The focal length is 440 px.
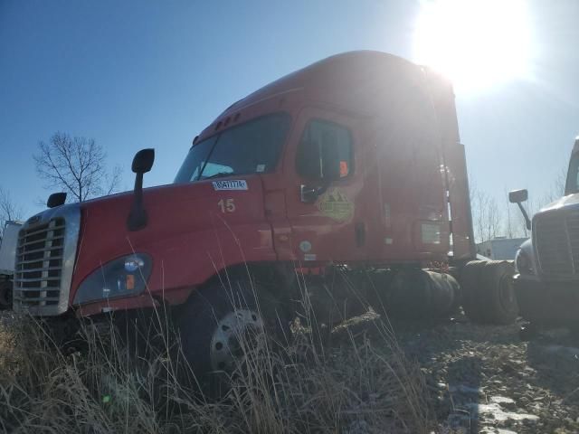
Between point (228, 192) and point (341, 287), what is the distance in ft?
6.21

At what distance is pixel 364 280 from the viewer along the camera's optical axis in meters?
5.71

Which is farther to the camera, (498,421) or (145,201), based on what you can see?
(145,201)

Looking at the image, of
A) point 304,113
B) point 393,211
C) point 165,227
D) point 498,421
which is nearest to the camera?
point 498,421

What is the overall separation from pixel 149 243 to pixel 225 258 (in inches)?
25.7

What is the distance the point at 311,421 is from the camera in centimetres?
306

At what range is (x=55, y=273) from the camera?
367cm

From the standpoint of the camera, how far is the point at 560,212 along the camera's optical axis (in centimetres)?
526

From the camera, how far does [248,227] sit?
412cm

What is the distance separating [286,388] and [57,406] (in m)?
1.71

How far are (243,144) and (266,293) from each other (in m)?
1.74

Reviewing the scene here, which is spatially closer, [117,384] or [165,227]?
[117,384]

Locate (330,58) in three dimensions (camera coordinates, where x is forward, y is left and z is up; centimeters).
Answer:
(541, -50, 193)

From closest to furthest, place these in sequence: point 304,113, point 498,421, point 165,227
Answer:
point 498,421 → point 165,227 → point 304,113

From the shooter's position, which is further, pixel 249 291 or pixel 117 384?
pixel 249 291

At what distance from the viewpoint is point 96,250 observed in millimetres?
3617

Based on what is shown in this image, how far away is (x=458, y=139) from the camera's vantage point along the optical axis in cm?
733

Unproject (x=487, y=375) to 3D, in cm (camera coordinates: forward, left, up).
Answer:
(407, -181, -145)

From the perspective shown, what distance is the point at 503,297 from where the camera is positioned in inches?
287

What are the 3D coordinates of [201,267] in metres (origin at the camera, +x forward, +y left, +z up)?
(3.75, 0.74, -0.42)

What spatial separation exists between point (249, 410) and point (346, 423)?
2.19 feet

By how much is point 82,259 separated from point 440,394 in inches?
120

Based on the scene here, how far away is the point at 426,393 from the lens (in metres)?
3.22
